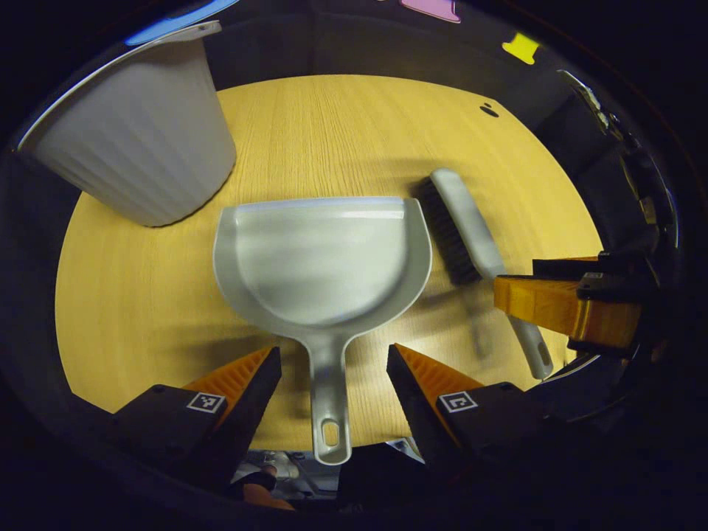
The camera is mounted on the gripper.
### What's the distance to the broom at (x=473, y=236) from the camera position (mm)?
About 194 mm.

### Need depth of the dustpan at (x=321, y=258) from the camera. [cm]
22.3 cm, roughly.

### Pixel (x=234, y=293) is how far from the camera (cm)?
18.3 cm, roughly.

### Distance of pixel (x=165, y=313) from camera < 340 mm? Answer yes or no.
Yes

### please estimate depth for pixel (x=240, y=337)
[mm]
The camera is 196 mm from pixel (x=240, y=337).

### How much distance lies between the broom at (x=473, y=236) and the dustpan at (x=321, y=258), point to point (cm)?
Close to 14.5 cm.

